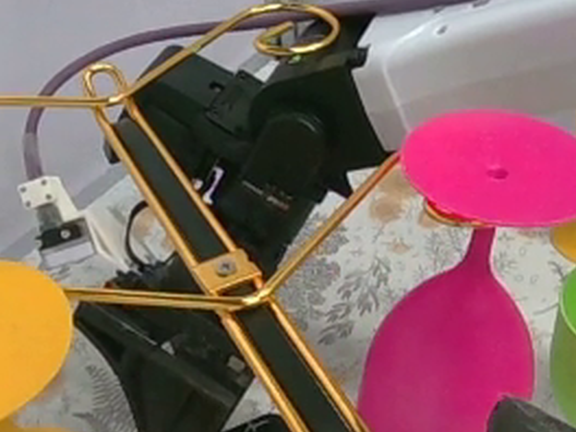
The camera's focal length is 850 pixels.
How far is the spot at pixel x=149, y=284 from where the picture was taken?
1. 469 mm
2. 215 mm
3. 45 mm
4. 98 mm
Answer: 1
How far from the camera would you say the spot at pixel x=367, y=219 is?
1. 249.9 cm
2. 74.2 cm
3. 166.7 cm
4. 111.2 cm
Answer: 2
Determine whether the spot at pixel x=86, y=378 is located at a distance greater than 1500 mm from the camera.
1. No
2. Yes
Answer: 1
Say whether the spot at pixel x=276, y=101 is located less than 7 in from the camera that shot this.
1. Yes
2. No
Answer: 2
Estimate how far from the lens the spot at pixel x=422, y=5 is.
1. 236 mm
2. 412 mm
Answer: 2
